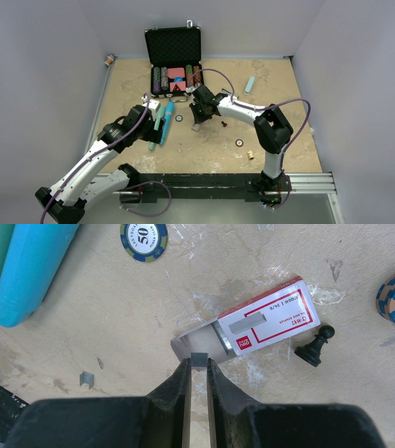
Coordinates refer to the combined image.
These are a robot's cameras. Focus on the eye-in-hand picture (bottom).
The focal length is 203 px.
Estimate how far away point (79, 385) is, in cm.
23.4
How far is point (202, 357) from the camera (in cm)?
14.9
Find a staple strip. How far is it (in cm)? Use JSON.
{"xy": [199, 358], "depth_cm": 14.9}
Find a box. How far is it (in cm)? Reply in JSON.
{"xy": [267, 322], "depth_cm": 15.5}
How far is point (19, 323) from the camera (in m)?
0.21
